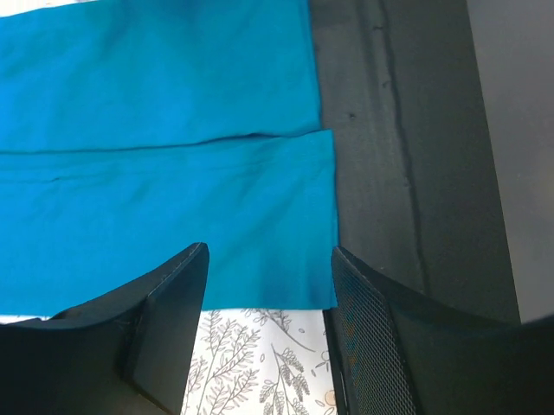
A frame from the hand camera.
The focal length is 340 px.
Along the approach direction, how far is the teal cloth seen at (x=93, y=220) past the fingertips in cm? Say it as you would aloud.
seven centimetres
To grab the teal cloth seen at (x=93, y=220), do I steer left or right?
left
